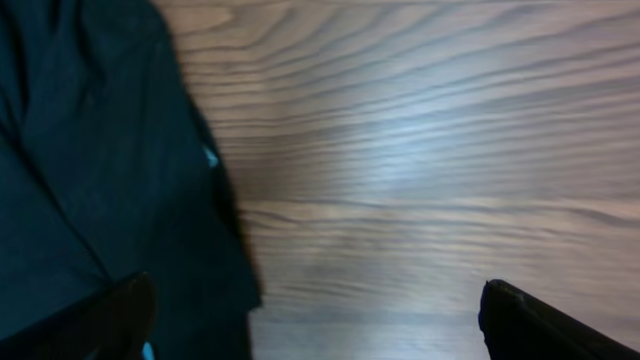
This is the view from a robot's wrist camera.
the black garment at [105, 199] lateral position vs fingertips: 13.0 centimeters to the left
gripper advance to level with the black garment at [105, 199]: 10.8 centimeters
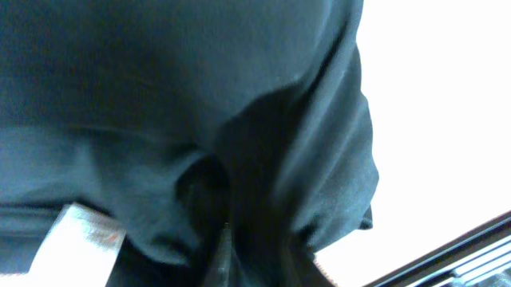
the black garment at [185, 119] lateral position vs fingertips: 3.7 centimeters to the left
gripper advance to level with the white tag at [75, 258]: 2.9 centimeters
